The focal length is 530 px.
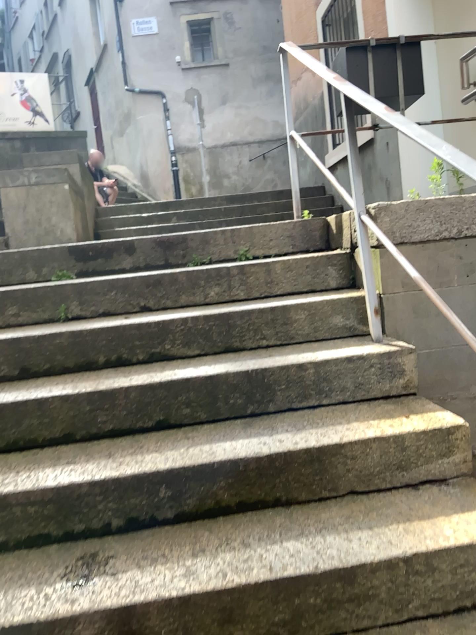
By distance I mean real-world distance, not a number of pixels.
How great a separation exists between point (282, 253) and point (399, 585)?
5.45 ft

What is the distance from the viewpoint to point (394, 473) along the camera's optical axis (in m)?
1.53

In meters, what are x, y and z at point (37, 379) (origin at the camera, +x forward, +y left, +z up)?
(1.91, 0.72, -0.25)

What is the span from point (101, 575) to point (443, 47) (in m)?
4.16

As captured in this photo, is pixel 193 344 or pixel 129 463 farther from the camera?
pixel 193 344

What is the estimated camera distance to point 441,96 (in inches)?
158

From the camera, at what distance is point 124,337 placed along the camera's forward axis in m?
2.04

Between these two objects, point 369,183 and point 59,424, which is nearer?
point 59,424

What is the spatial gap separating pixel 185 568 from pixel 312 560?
0.30m

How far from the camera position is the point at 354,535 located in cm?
130

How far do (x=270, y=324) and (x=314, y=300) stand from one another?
8.2 inches

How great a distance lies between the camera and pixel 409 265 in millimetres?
1834

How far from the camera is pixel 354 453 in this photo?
59.1 inches

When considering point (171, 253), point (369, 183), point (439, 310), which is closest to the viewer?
point (439, 310)

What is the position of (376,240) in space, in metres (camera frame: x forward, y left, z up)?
(1.92, -0.51, 0.25)

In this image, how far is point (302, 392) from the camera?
180 centimetres

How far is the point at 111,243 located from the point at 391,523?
1.86 metres

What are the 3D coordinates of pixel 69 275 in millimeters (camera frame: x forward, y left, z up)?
(2592, 817, 172)

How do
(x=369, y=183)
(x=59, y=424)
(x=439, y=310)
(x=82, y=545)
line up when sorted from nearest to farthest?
(x=82, y=545) < (x=439, y=310) < (x=59, y=424) < (x=369, y=183)

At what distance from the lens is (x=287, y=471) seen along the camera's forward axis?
150 centimetres

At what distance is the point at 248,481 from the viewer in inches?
58.5

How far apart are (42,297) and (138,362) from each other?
0.58 meters

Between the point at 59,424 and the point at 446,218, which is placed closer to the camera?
the point at 59,424
